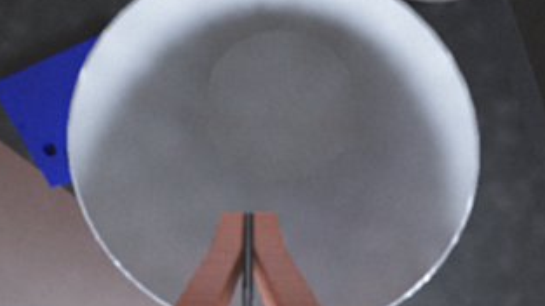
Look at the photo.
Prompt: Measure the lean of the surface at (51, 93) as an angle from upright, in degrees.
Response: 90 deg

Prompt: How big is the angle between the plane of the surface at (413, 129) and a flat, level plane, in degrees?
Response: 81 deg

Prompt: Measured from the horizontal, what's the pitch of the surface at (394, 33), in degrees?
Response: 83 deg

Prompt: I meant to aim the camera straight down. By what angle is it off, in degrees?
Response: 20 deg

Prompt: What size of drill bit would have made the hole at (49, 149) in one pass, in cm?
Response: 1.5 centimeters

